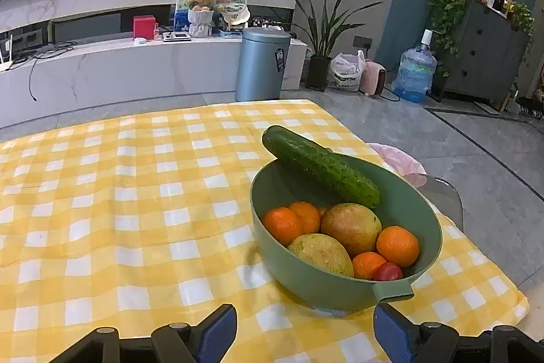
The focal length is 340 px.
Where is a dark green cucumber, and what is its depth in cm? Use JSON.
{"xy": [319, 164], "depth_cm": 34.2}
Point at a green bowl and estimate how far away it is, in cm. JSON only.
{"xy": [411, 209], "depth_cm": 37.1}
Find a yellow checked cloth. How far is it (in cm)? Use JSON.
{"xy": [101, 209], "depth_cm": 35.8}
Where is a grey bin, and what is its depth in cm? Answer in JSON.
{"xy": [261, 63], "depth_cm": 151.5}
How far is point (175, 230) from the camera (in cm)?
36.1
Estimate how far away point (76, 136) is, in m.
0.469
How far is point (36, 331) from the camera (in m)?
0.226
